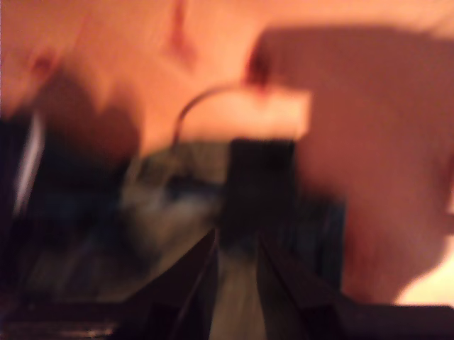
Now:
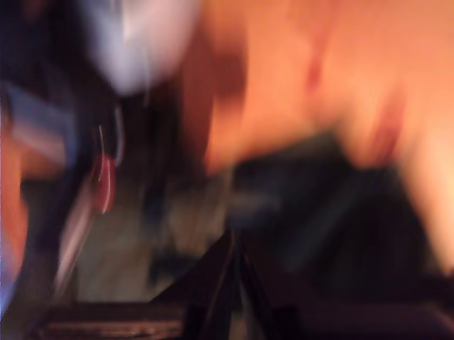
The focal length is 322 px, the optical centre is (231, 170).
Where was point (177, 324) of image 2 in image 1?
on the gripper
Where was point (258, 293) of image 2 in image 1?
on the gripper
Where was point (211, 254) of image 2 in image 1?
on the gripper
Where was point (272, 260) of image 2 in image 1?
on the gripper
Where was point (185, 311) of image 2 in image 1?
on the gripper
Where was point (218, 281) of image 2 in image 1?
on the gripper
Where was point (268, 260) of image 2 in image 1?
on the gripper
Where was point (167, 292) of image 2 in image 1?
on the gripper
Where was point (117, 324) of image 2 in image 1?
on the gripper
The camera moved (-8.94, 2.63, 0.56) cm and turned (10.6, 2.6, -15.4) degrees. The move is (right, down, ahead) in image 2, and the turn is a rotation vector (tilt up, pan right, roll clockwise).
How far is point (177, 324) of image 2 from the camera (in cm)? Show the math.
Match in image 1: it moves with the camera, so can't triangulate
Depth by eye ≈ 5.3 cm
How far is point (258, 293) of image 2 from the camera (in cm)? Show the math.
Match in image 1: it moves with the camera, so can't triangulate
Depth by eye ≈ 8.5 cm
